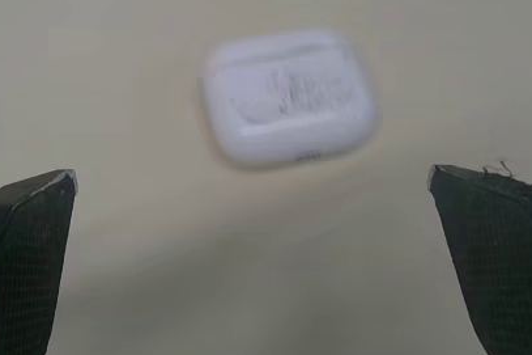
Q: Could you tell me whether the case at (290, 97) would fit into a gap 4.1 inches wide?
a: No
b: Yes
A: b
